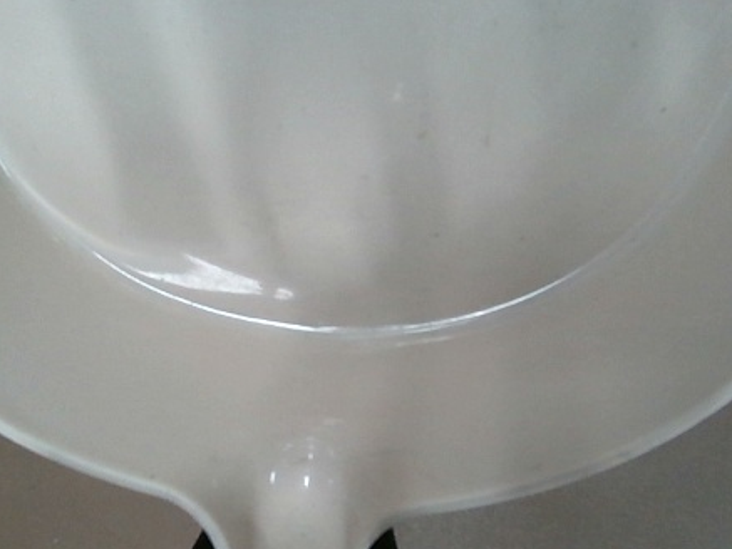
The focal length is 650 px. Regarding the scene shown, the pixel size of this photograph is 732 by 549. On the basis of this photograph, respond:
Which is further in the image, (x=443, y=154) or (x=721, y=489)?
(x=721, y=489)

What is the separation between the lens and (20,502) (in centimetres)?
22.1

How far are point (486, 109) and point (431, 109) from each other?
0.01 meters

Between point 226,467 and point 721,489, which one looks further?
point 721,489

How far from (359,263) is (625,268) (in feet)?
0.22

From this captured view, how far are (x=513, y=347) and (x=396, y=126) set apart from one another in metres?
0.06

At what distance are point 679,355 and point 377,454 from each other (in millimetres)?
70

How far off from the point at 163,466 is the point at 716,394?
0.11 m

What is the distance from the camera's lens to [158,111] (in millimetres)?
163

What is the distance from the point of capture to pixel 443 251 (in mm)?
171

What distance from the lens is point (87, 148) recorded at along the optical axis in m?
0.17

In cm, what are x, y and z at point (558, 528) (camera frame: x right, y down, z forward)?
(6.3, 8.3, 20.9)

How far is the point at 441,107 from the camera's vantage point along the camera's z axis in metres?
0.16

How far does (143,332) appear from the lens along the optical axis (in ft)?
0.54

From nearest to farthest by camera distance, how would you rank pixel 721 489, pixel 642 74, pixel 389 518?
pixel 389 518
pixel 642 74
pixel 721 489

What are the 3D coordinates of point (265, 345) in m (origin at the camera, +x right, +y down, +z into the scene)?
(-0.027, 0.019, 0.174)

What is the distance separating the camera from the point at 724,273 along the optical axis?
0.15 meters

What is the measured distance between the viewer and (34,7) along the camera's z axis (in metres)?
0.15

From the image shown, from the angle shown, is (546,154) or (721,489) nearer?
(546,154)

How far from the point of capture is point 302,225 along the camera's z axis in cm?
17.1

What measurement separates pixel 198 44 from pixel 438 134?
0.202 ft

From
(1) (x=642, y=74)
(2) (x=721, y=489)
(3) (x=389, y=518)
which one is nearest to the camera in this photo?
(3) (x=389, y=518)

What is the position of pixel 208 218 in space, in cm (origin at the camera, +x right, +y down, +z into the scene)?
(-4.2, -1.5, 17.2)
